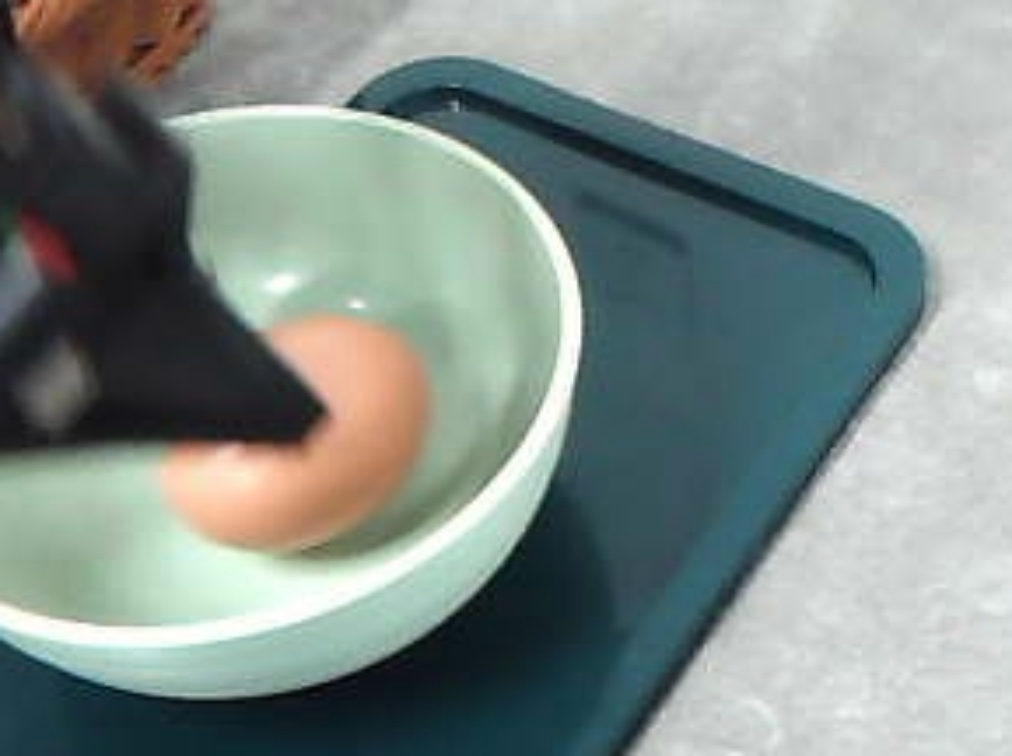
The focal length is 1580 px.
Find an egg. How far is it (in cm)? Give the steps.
Pixel: (302, 491)
Edge pixels: (225, 541), (397, 333)
Apparent size = √((397 − 225)² + (541 − 333)²) = 270 px
True size ≈ 5.3 cm
Distance from the camera = focal length × true size ÷ apparent size = 1580 × 5.3 ÷ 270 = 31.0 cm
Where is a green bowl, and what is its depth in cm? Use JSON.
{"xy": [327, 208], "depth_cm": 33.3}
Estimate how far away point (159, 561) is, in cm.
32.4
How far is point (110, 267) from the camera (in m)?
0.252
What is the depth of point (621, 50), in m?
0.438
